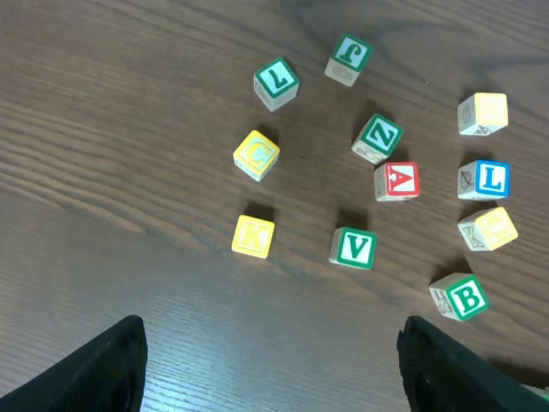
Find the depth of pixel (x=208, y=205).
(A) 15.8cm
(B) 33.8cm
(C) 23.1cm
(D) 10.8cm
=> B
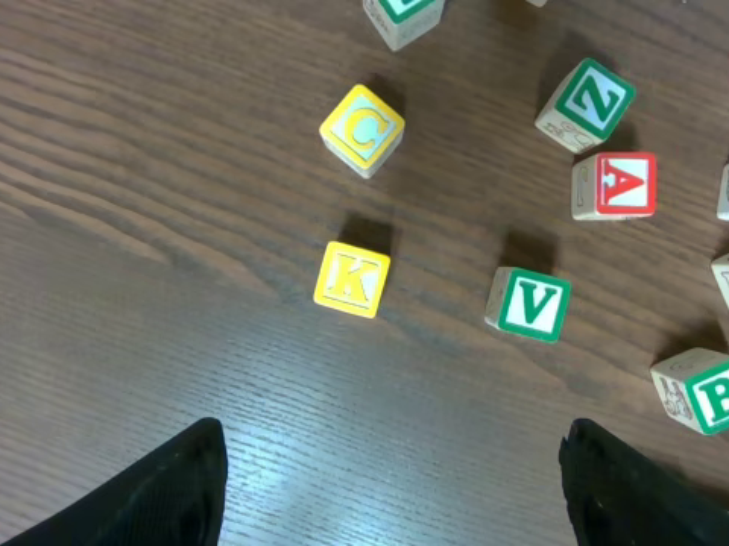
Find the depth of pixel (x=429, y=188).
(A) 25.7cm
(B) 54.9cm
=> A
